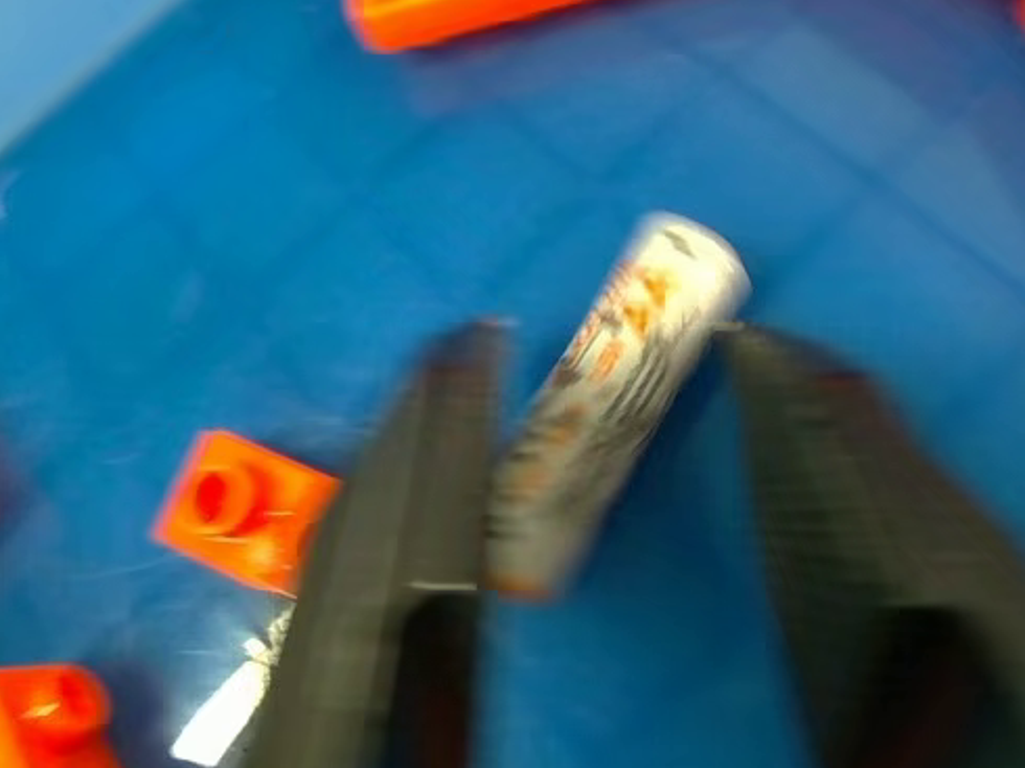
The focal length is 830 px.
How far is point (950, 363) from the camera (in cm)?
10.5
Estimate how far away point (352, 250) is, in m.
0.136
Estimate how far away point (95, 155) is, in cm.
15.9
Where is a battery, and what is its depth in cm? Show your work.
Location: (613, 360)
Endpoints: (548, 377), (648, 438)
Apparent size = √((648 - 548)² + (438 - 377)²) = 117 px
Physical size ≈ 1.5 cm
Depth = focal length × physical size / apparent size = 830 × 1.5 / 117 = 10.6 cm
